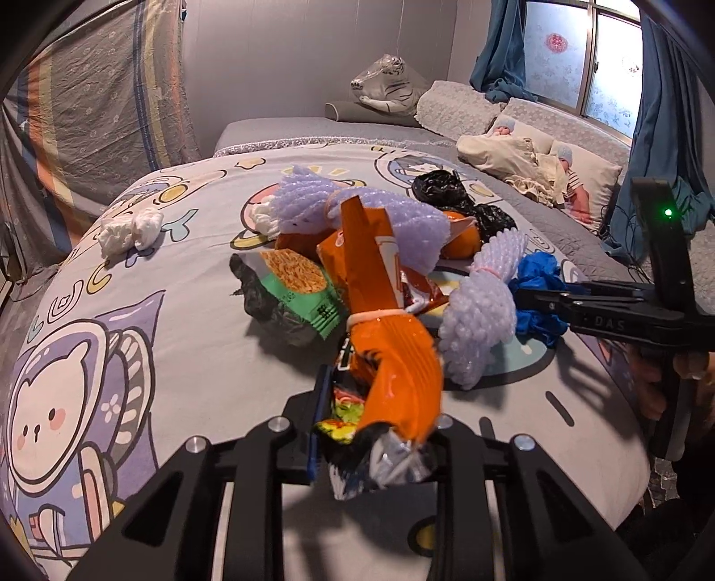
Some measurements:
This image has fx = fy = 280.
The bed near (x=187, y=349) and the orange snack bag near (x=389, y=357): which of them is farther from the lens? Use a full sentence.
Of the bed near (x=187, y=349) and the orange snack bag near (x=389, y=357), the one sitting further away is the bed.
Give me the range from the camera to the green noodle packet near (x=299, y=286). Use a full sentence.
From where the picture was taken, the green noodle packet near (x=299, y=286) is about 0.146 m away.
If you measured straight from the bed near (x=187, y=349) to the spot at (x=443, y=342) with a ruler, what would you get? Use a full sentence.
The 3D distance between the bed near (x=187, y=349) and the spot at (x=443, y=342) comes to 0.157 m.
